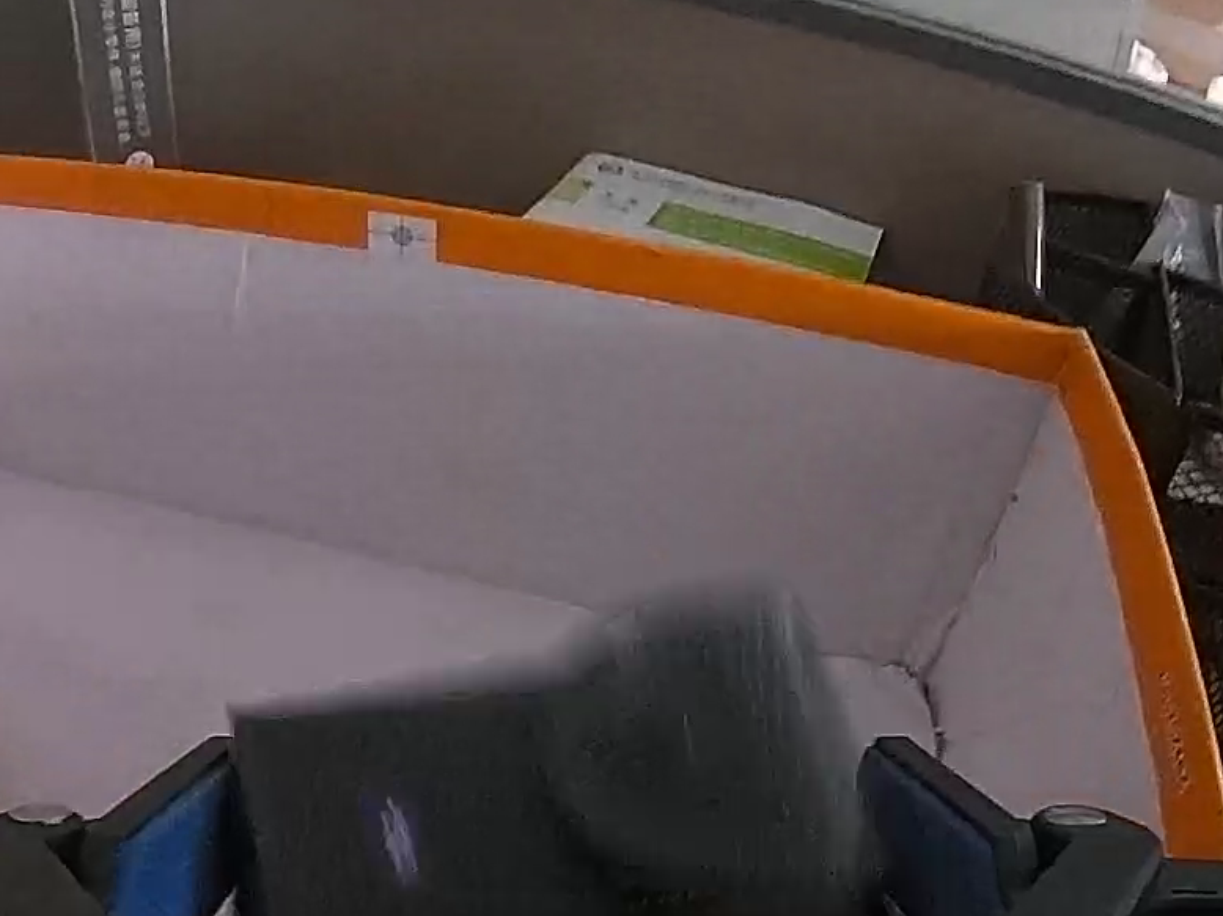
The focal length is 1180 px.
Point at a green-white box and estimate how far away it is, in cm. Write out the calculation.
Location: (722, 220)
Edge pixels: (555, 183), (880, 247)
Span in the image = √((880 − 555)² + (247 − 183)²) = 331 px
Real span ≈ 9.3 cm
Depth = focal length × real span / span in the image = 1180 × 9.3 / 331 = 33.2 cm
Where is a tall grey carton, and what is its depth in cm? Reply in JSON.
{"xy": [117, 16], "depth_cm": 30.3}
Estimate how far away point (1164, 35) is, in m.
0.26
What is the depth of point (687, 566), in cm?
26.8
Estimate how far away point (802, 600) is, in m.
0.27
